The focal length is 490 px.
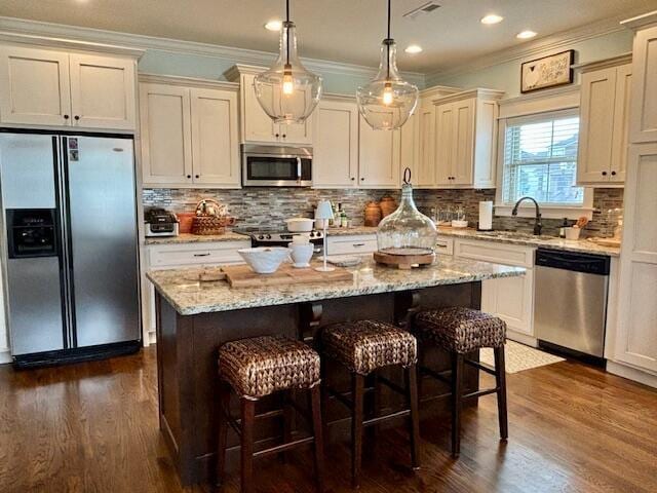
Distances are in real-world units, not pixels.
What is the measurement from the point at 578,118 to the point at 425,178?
1722 mm

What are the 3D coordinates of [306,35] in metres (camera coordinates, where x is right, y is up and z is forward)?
(-0.20, 1.88, 4.33)

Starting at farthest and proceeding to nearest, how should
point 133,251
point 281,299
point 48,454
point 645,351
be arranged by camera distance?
point 133,251 → point 645,351 → point 48,454 → point 281,299

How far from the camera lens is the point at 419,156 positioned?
5676 millimetres

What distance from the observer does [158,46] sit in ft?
14.9

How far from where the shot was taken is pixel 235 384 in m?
1.98

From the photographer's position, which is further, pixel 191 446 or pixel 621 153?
pixel 621 153

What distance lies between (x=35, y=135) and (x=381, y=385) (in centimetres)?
308

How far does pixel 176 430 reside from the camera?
2.37 meters

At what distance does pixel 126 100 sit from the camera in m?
3.92

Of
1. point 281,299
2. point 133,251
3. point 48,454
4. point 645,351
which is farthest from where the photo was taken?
point 133,251

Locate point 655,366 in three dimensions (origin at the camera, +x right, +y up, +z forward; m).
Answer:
(2.18, -0.80, 3.25)

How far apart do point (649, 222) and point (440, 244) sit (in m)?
2.08

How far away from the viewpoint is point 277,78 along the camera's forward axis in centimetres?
240

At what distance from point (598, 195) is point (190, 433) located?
376 cm

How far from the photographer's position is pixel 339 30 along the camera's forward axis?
4.18 metres

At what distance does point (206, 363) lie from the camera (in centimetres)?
225

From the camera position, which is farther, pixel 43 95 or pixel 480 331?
pixel 43 95

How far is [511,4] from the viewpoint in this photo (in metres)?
3.58

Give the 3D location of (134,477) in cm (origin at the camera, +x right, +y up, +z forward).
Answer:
(-91, -108, 229)

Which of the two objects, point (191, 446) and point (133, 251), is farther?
point (133, 251)

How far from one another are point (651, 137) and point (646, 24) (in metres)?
0.74

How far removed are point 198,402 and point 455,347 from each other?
1268 mm
